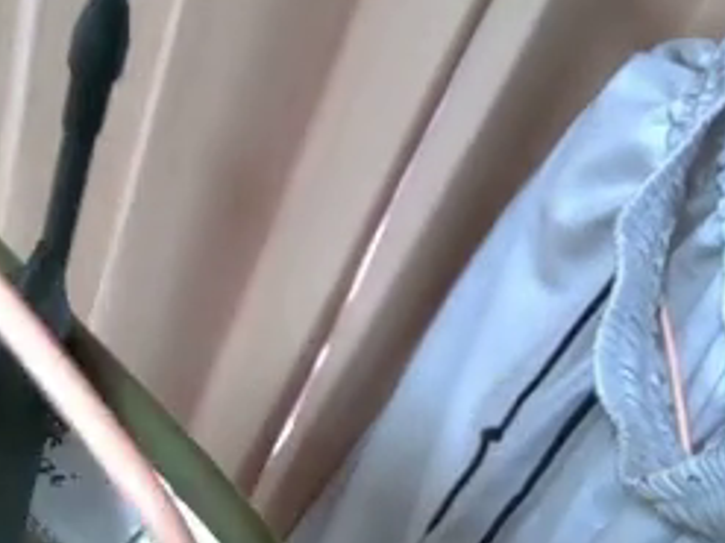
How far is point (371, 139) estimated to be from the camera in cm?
63.9

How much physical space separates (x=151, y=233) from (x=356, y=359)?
0.262 m

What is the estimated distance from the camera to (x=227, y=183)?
75.3cm

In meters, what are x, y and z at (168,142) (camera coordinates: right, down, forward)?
(-0.161, -0.107, 0.801)

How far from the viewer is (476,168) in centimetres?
60.0

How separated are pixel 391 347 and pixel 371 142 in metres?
0.153

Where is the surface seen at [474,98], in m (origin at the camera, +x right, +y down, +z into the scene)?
(0.066, -0.102, 0.578)

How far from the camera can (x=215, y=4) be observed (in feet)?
2.307

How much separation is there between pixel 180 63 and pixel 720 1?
1.332 feet

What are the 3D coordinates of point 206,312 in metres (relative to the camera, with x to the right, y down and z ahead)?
(-0.138, 0.037, 0.844)

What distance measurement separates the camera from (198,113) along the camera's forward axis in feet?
2.475

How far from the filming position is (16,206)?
92.9cm

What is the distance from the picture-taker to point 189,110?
0.764 m

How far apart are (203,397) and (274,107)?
0.337m

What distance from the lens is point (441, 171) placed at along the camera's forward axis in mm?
591

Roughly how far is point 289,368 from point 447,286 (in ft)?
0.668

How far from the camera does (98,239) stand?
0.933m
